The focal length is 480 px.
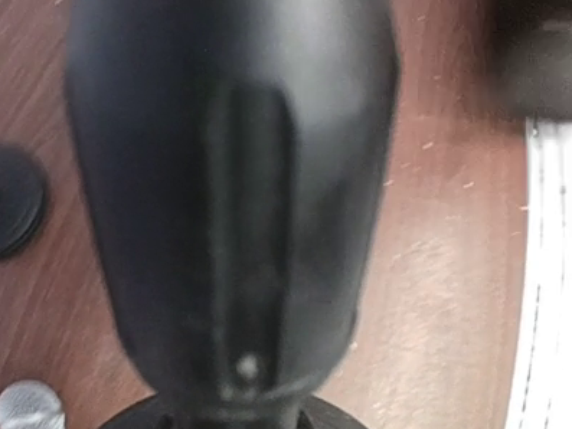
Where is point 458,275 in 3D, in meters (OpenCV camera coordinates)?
(0.154, 0.055, 0.413)

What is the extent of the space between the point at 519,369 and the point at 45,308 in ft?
1.328

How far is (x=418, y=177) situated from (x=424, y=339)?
0.484 ft

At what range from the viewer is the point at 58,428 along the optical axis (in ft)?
0.946

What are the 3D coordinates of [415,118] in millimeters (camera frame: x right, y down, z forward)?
(130, -94, 468)

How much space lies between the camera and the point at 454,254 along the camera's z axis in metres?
0.420

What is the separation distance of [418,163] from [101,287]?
30.3 cm

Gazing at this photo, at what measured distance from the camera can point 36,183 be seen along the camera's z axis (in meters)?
0.366

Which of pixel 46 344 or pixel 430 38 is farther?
pixel 430 38

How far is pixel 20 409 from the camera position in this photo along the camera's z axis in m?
0.274

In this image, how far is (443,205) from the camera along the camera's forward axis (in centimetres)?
43.6

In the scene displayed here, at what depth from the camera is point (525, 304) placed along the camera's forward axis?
413 millimetres

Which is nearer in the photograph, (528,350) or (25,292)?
(25,292)

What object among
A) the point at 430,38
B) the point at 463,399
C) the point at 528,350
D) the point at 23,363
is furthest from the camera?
the point at 430,38

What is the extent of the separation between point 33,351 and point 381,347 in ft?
0.899

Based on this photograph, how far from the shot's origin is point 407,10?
1.730ft

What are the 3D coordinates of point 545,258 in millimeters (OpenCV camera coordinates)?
(256, 46, 434)

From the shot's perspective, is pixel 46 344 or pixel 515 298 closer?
pixel 46 344

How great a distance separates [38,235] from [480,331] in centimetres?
38.5

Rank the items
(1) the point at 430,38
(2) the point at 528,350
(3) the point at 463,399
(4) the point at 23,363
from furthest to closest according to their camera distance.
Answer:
(1) the point at 430,38 → (2) the point at 528,350 → (3) the point at 463,399 → (4) the point at 23,363

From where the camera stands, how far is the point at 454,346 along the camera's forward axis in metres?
0.389

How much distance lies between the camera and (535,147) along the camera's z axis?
484 mm

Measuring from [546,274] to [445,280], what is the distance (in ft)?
0.381
